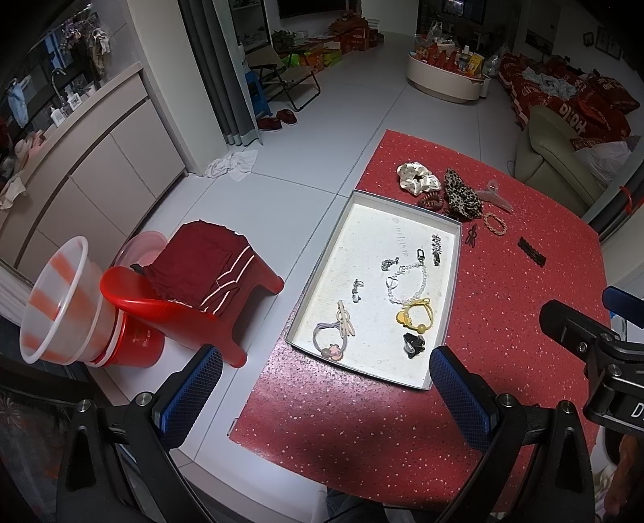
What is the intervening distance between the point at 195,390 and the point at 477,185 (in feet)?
2.065

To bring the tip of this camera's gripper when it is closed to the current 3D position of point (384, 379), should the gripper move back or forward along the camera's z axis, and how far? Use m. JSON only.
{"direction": "forward", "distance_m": 0.190}

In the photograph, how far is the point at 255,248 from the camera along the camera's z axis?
1111 millimetres

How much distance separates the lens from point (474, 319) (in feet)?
1.147

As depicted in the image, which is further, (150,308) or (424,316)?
(150,308)

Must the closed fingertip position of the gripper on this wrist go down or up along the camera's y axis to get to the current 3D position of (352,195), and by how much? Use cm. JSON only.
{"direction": "up", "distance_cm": 18.0}

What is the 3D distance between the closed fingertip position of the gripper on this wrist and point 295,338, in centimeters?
23.8

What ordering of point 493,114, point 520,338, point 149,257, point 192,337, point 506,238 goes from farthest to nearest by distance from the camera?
1. point 493,114
2. point 149,257
3. point 192,337
4. point 506,238
5. point 520,338

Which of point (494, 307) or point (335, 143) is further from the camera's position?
point (335, 143)

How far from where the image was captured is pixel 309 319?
0.369m

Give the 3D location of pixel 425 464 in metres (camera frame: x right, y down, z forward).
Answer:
(0.147, 0.275, 0.261)

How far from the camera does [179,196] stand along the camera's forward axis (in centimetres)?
130.4

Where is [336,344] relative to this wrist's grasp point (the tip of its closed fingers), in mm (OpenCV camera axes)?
(18, 66, 218)

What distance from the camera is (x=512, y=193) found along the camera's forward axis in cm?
46.7

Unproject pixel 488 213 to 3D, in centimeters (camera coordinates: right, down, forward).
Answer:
(34.6, -13.0, 43.2)

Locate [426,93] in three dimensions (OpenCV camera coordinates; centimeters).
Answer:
(98.1, -175.2, 176.6)

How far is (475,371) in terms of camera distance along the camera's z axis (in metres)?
0.314

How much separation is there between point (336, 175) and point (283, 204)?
1.100ft

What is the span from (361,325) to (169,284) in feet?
2.113

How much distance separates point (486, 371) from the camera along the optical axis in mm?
311

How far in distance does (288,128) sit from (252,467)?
1957mm

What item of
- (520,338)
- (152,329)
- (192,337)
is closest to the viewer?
(520,338)

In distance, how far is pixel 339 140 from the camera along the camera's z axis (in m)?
1.427

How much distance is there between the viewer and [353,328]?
35.6 centimetres

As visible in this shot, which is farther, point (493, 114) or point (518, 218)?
point (493, 114)

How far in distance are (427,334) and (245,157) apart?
4.919 ft

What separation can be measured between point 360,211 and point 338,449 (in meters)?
0.402
